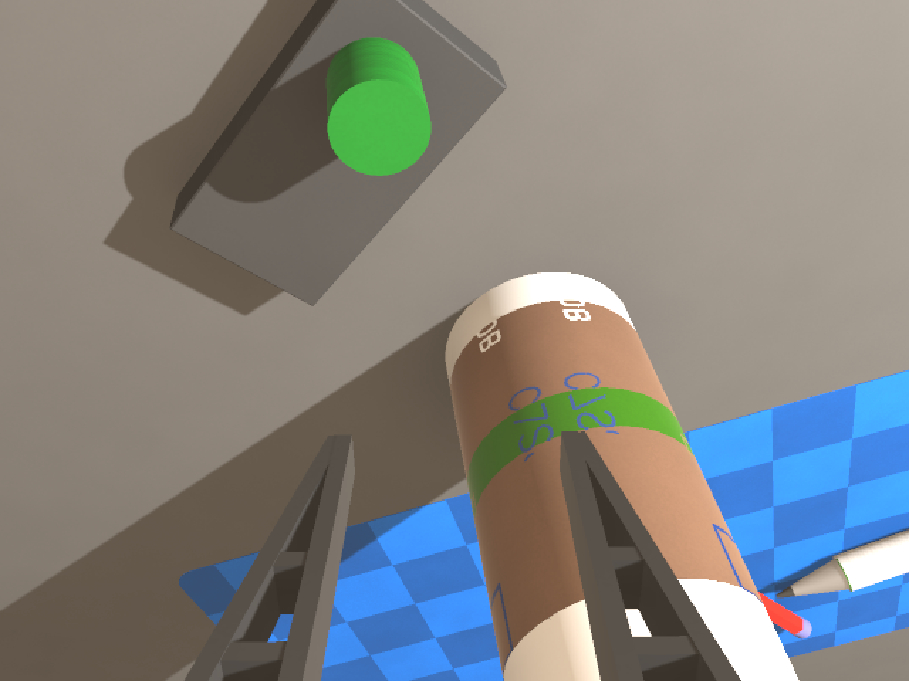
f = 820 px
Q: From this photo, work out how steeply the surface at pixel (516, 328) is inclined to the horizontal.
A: 90 deg
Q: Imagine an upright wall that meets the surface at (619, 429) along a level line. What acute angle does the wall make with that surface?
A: 0 deg
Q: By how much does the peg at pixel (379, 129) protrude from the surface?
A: 1 in
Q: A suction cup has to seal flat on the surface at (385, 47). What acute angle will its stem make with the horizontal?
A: 0 deg
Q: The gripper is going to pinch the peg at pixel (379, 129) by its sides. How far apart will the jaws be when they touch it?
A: 1 in
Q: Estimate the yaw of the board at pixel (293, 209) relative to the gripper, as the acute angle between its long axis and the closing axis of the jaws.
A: 49 deg
